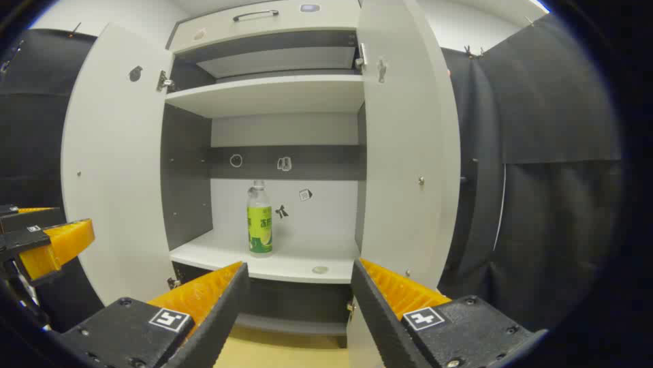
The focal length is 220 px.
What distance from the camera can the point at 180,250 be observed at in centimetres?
46.2

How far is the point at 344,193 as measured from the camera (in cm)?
64.1

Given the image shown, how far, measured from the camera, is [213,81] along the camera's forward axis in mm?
598

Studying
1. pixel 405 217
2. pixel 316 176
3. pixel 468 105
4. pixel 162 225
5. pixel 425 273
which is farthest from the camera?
pixel 468 105

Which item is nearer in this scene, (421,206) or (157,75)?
(421,206)

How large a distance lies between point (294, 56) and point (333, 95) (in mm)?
222

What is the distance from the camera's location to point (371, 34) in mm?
282

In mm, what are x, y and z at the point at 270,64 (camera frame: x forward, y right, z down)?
(571, -161, -425)

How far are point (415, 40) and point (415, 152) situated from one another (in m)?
0.125

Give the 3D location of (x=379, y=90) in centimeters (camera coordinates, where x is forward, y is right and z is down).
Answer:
(29.8, 8.5, -15.9)

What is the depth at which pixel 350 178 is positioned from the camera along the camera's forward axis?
2.091ft

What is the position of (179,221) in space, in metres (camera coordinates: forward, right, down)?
(0.488, -0.395, 0.122)

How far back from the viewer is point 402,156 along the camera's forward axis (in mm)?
234

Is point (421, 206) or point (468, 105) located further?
point (468, 105)

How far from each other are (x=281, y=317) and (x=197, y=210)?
1.496 ft

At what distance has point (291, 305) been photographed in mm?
583

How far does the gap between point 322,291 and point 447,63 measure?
1305 mm

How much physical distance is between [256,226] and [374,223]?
0.301 m

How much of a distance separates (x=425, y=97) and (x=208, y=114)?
2.056ft

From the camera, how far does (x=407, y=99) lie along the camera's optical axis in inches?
7.96

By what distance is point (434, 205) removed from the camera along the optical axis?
6.28 inches

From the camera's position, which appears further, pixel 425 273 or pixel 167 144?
pixel 167 144

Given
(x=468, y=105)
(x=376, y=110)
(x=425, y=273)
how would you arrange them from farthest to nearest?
(x=468, y=105)
(x=376, y=110)
(x=425, y=273)
